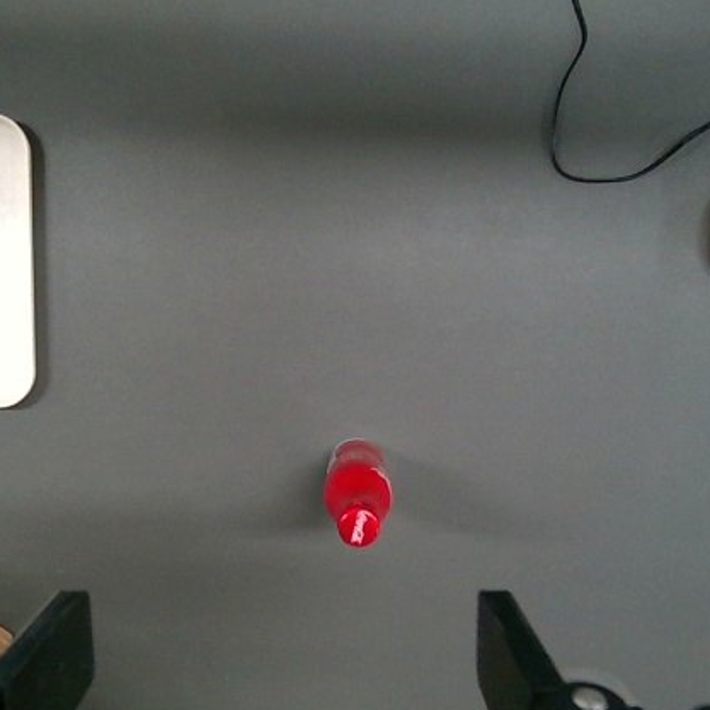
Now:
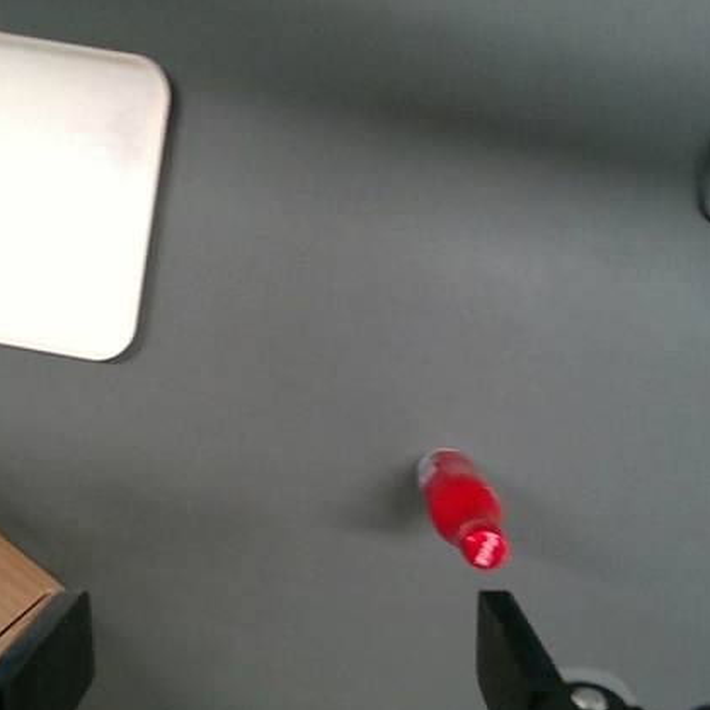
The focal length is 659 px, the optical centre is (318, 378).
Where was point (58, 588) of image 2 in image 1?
[4, 633]
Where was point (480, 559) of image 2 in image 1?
[355, 537]
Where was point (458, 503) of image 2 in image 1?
[342, 488]
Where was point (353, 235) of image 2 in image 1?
[226, 248]
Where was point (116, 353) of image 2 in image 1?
[21, 398]
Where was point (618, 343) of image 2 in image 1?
[500, 309]
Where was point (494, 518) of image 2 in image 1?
[376, 497]
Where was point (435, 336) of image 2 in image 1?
[321, 331]
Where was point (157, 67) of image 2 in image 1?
[12, 121]
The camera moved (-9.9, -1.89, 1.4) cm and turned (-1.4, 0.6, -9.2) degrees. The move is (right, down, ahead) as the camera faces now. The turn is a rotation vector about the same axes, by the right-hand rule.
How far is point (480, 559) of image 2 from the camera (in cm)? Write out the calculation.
In image 1: (355, 537)
Lens distortion: small
Without the rotation = (355, 537) rotated by (1.4, -0.6, 9.2) degrees = (323, 523)
Disparity in x = 323 - 480 = -157 px
Pixels from centre = 323 - 318 = 5 px
Depth = (focal length * move right - pixels from centre * move ahead) / disparity = (659 * (-9.9) - 5 * 1.4) / (-157) = (-6524.1 - 7) / (-157) = -6531.1 / (-157) = 41.6 cm
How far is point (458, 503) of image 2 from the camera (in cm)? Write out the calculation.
In image 1: (342, 488)
Lens distortion: small
Without the rotation = (342, 488) rotated by (1.4, -0.6, 9.2) degrees = (319, 473)
Disparity in x = 319 - 458 = -139 px
Pixels from centre = 319 - 318 = 1 px
Depth = (focal length * move right - pixels from centre * move ahead) / disparity = (659 * (-9.9) - 1 * 1.4) / (-139) = (-6524.1 - 1.4) / (-139) = -6525.5 / (-139) = 46.9 cm
